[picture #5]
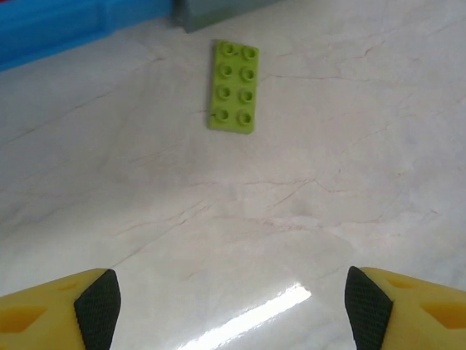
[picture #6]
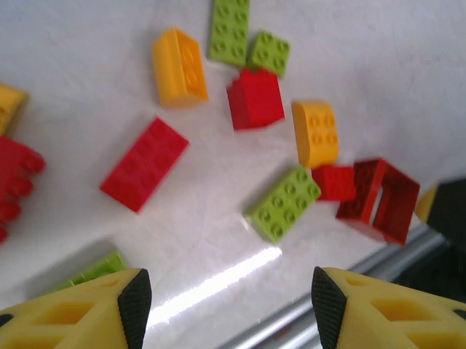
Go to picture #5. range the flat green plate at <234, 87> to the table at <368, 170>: 0.127 m.
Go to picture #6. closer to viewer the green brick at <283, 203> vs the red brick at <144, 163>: The red brick.
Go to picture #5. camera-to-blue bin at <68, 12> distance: 0.165 m.
